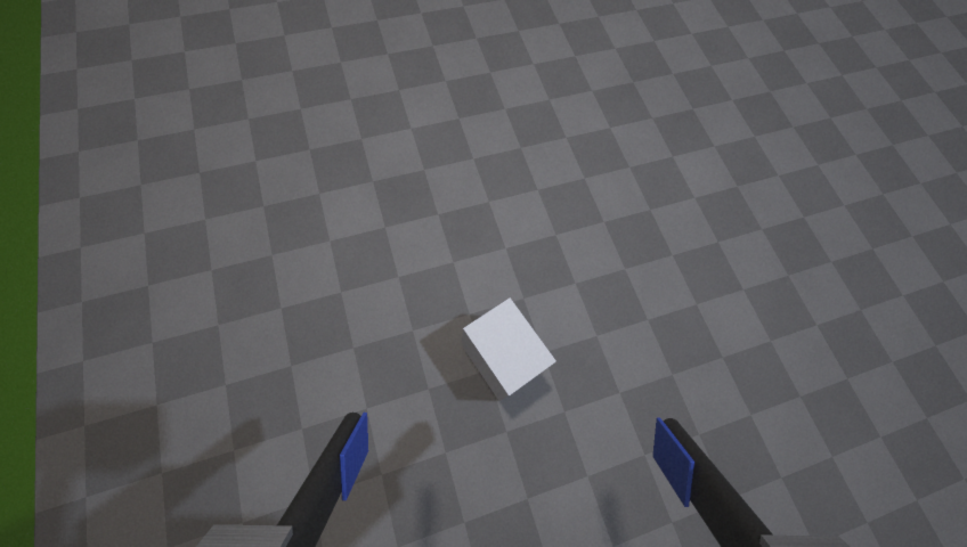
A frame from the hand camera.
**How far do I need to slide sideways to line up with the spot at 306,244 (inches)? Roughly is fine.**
Left by 5in.

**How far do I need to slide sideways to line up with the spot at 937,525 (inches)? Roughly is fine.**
Right by 11in.

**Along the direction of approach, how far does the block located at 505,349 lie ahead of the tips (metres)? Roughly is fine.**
0.11m.

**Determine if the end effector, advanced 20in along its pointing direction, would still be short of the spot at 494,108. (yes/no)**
No.

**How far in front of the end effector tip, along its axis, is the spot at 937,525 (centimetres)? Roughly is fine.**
12cm.

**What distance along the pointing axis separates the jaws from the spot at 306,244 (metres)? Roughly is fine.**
0.18m.

